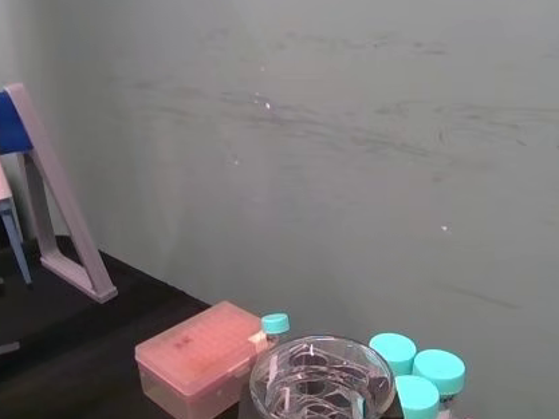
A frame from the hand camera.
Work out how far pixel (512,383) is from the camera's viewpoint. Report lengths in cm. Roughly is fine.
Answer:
approx. 73 centimetres
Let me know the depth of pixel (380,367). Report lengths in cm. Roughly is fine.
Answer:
approx. 15 centimetres
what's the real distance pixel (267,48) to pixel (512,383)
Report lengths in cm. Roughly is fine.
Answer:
approx. 61 centimetres
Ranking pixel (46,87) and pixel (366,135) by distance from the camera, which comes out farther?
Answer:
pixel (46,87)
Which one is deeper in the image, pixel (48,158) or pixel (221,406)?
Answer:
pixel (48,158)
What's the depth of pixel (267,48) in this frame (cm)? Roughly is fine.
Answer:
approx. 84 centimetres
